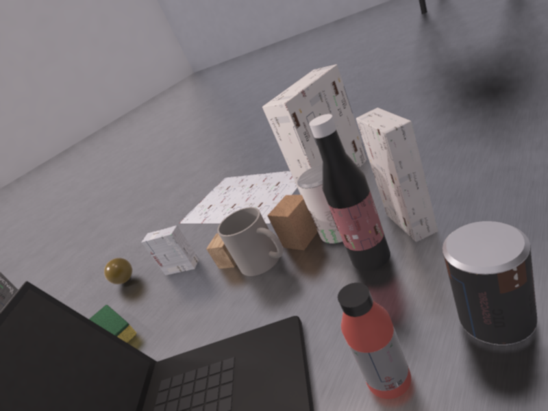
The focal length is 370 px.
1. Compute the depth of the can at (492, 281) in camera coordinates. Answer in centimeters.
33.7 centimeters.
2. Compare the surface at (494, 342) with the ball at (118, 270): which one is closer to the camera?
The surface at (494, 342).
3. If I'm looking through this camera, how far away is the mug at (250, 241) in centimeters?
61.2 centimeters.
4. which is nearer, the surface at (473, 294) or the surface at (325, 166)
The surface at (473, 294).
